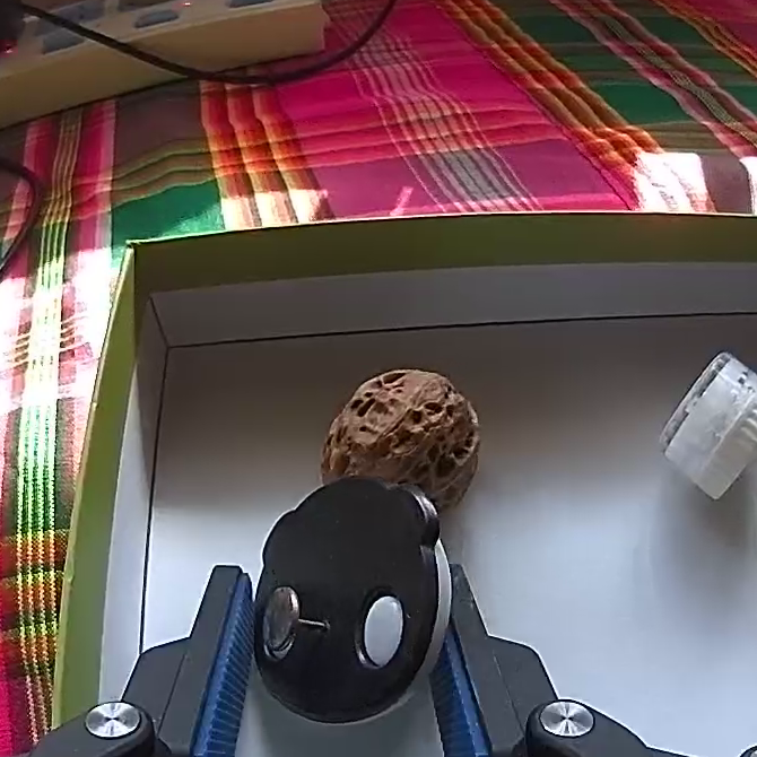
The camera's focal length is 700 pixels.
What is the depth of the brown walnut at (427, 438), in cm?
13.3
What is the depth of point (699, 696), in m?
0.12
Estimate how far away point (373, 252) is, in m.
0.15
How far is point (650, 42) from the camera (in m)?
0.29
